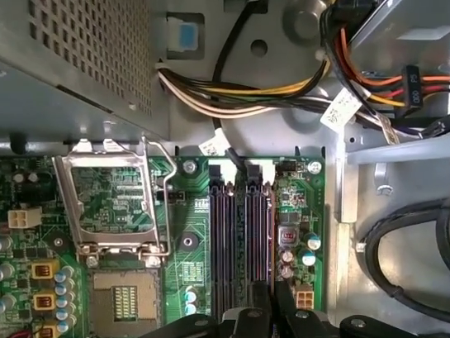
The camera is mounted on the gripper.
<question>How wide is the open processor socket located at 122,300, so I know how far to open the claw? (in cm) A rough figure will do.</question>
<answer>4 centimeters</answer>
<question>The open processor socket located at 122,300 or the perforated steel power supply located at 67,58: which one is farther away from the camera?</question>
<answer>the open processor socket</answer>
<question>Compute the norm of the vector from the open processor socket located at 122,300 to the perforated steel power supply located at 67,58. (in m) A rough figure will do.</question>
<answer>0.15 meters</answer>
